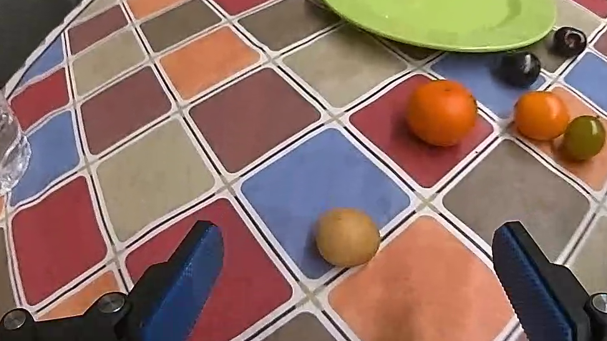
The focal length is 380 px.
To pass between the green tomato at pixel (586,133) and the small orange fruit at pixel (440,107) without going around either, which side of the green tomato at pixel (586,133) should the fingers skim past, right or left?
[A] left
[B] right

[A]

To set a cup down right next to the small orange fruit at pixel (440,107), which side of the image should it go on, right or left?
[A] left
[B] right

[B]

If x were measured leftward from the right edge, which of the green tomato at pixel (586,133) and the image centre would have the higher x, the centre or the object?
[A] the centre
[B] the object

[A]

